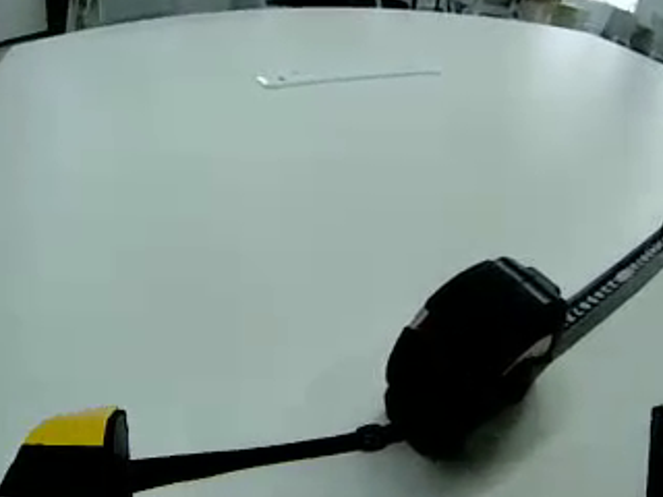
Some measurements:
> Identify whichever of pixel column 77, row 338 and the case at column 475, row 355 lies farther from the camera. Tell me briefly.
Looks like pixel column 77, row 338.
> Q: distance between pixel column 77, row 338 and the case at column 475, row 355? Tell me briefly.
Just about 21.7cm.
> please estimate depth for pixel column 328, row 224
Tell me briefly.
Looks like 31.6cm.
> How far off is pixel column 519, row 413 from whoever took this picture? Tell me briefly.
Somewhere near 20.1cm.
